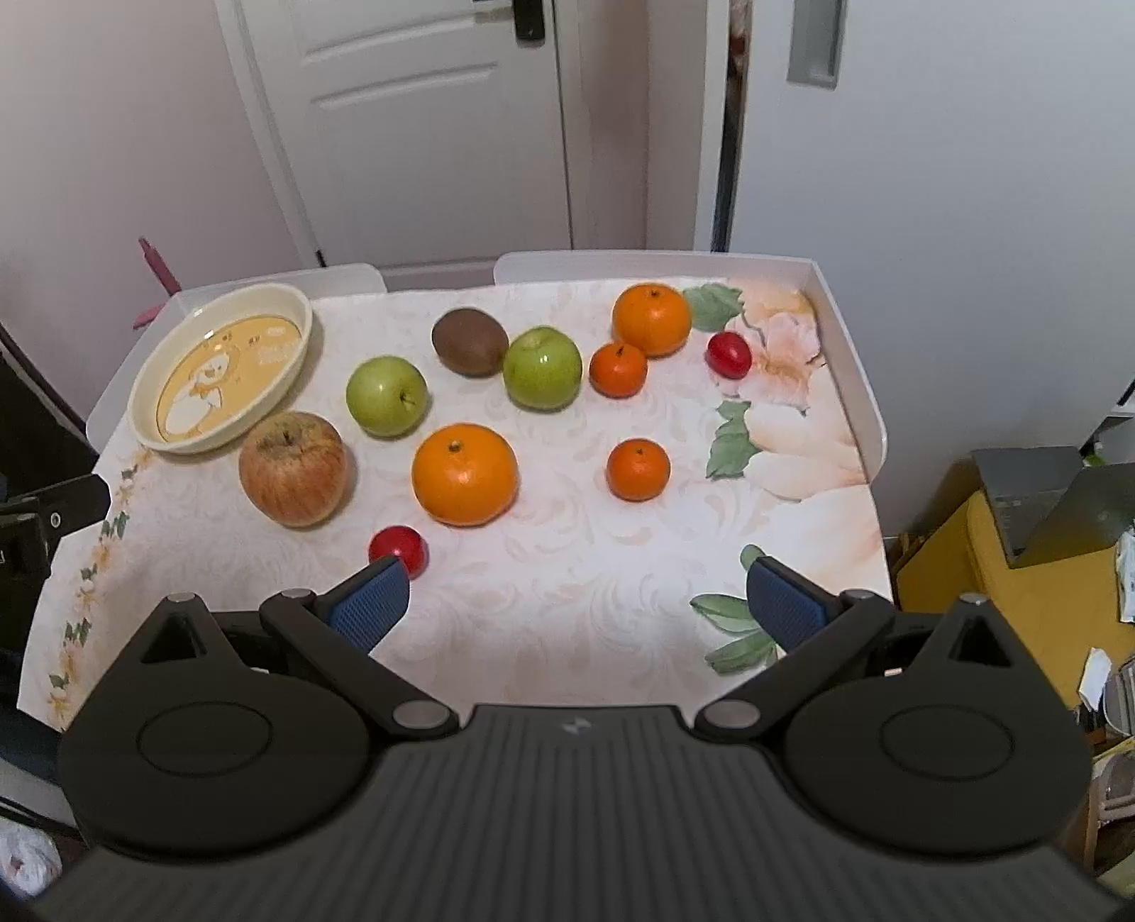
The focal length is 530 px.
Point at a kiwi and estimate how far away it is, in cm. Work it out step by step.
Position in the image: (468, 341)
Edges: (459, 375), (479, 309)
Size in the image = √((479 - 459)² + (375 - 309)²) = 69 px
Real size ≈ 5.1 cm
Distance = focal length · real size / size in the image = 530 · 5.1 / 69 = 39.2 cm
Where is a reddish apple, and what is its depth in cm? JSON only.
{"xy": [294, 467], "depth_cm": 27.4}
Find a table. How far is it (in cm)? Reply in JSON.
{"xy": [582, 568], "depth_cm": 28.9}
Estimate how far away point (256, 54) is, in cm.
88.5
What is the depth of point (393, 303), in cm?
44.8
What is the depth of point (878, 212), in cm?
42.6
